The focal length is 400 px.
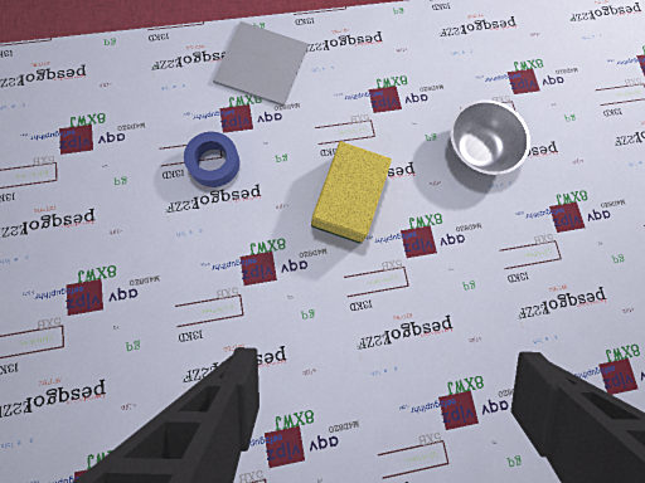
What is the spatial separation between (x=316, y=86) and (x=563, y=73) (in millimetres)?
293

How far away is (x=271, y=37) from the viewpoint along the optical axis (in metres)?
0.455

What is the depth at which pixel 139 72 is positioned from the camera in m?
0.440

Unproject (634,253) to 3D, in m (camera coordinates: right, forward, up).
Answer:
(0.333, 0.427, -0.013)

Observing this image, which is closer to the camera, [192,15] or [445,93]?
[445,93]

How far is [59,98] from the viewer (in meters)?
0.427

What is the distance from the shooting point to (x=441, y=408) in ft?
1.248

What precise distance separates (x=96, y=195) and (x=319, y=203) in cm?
22.8

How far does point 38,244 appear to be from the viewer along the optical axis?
39.2 cm

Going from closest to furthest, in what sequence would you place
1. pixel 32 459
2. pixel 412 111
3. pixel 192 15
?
1. pixel 32 459
2. pixel 412 111
3. pixel 192 15

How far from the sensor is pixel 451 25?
47.8 cm

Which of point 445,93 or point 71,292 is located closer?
point 71,292

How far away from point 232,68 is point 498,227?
33.7 cm

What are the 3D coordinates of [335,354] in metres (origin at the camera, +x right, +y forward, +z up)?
(0.013, 0.386, -0.109)

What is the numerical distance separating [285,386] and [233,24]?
0.402 meters

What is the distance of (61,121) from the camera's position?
1.384 feet

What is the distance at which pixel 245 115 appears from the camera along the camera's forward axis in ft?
1.430

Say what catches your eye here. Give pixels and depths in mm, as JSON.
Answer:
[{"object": "bowl", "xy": [489, 137], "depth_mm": 443}, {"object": "tile", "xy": [261, 63], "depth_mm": 446}, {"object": "sponge", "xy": [350, 193], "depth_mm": 387}]
